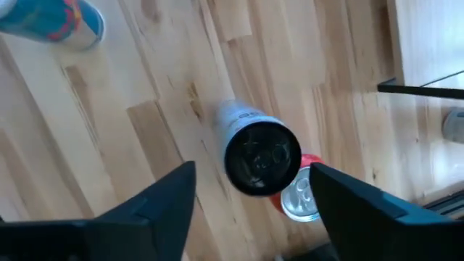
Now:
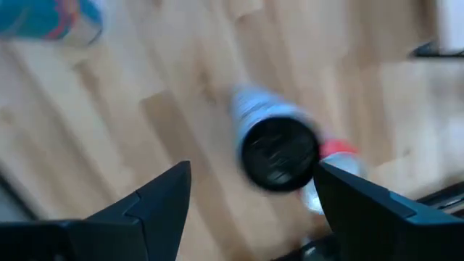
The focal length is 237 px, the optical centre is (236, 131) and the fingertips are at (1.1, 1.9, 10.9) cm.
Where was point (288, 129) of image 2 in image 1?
[273, 135]
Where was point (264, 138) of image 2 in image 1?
[250, 141]
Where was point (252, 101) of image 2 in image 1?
[239, 111]
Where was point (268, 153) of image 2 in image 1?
[252, 156]
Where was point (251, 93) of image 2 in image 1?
[237, 106]
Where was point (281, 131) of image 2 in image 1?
[266, 136]
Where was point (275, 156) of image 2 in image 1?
[258, 160]
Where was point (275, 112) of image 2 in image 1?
[260, 118]
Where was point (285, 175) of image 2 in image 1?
[265, 179]
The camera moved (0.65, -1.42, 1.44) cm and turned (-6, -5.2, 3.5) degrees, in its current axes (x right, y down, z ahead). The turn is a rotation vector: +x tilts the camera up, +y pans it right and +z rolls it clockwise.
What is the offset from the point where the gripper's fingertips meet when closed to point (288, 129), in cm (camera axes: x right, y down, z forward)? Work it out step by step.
Same point in image 1: (273, 135)
Lens distortion: small
Corrected for the turn = (273, 135) rotated by (6, 5.2, -3.5) degrees = (295, 107)
Disparity in y = 107 − 129 = -22 px
Pixels from centre = 107 − 131 = -24 px
Depth = (focal length × move down − pixels from centre × move ahead) / disparity = (237 × (-1.42) − (-24) × 1.44) / (-22) = (-336.54 − (-34.56)) / (-22) = -301.98 / (-22) = 13.7 cm
Right of the camera = (x − centre x) × depth / focal length = (288 − 236) × 13.7 / 237 = 3.0 cm
Down from the camera = (y − centre y) × depth / focal length = (129 − 131) × 13.7 / 237 = -0.1 cm
From the fingertips = (right, down, depth) − fingertips = (3.0, -0.1, 13.7) − (1.1, 1.9, 10.9) = (1.9, -2.0, 2.8) cm
Between the fingers? no
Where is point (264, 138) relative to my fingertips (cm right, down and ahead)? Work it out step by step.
Same point in image 1: (250, 141)
Lens distortion: small
Corrected for the turn = (250, 141) rotated by (6, 5.2, -3.5) degrees = (272, 115)
Disparity in y = 115 − 138 = -23 px
Pixels from centre = 115 − 131 = -16 px
Depth = (focal length × move down − pixels from centre × move ahead) / disparity = (237 × (-1.42) − (-16) × 1.44) / (-23) = (-336.54 − (-23.04)) / (-23) = -313.5 / (-23) = 13.6 cm
Right of the camera = (x − centre x) × depth / focal length = (264 − 236) × 13.6 / 237 = 1.6 cm
Down from the camera = (y − centre y) × depth / focal length = (138 − 131) × 13.6 / 237 = 0.4 cm
From the fingertips = (right, down, depth) − fingertips = (1.6, 0.4, 13.6) − (1.1, 1.9, 10.9) = (0.5, -1.5, 2.7) cm
Between the fingers? no
